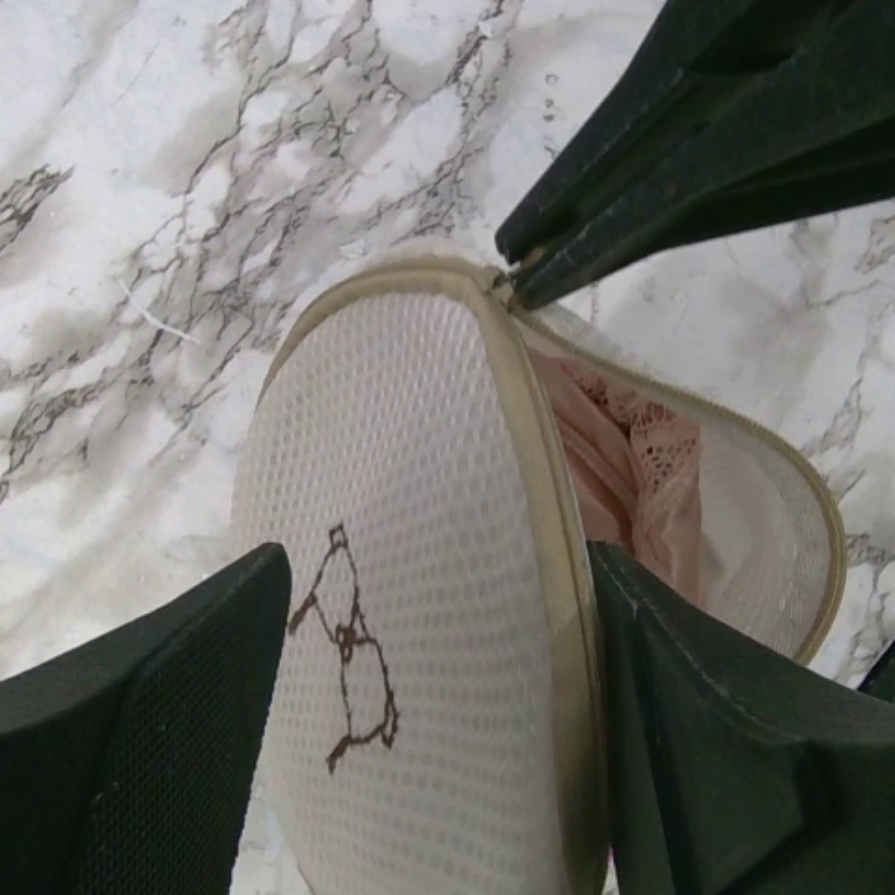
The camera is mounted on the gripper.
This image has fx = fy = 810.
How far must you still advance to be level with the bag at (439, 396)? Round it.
1 inch.
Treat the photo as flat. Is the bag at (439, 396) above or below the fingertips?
The bag at (439, 396) appears above the fingertips in the photo.
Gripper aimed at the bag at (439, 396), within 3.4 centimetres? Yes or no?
Yes.
